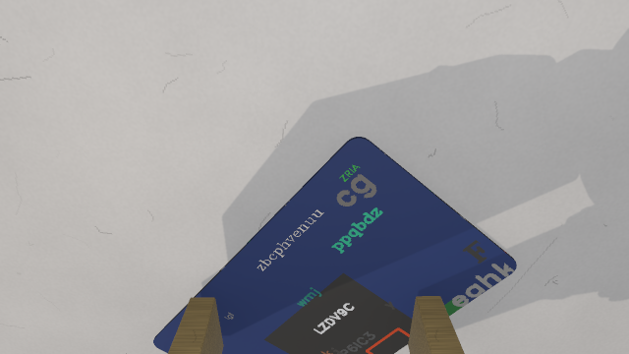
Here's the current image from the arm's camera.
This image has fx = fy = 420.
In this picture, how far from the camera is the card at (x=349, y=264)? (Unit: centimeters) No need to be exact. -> Roughly 10 centimetres from the viewpoint.
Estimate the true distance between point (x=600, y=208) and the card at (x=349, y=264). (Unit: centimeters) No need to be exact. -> About 6 centimetres, straight-line.
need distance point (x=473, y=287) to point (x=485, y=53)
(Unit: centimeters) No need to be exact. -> About 6 centimetres apart.
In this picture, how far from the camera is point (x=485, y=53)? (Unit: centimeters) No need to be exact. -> About 8 centimetres from the camera.
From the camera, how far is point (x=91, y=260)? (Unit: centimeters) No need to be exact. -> Looks like 11 centimetres.
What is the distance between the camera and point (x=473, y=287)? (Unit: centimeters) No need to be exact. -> 11 centimetres.
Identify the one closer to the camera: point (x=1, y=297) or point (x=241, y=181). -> Point (x=241, y=181) is closer to the camera.
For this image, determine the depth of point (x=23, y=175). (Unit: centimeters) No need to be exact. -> Its depth is about 9 centimetres.
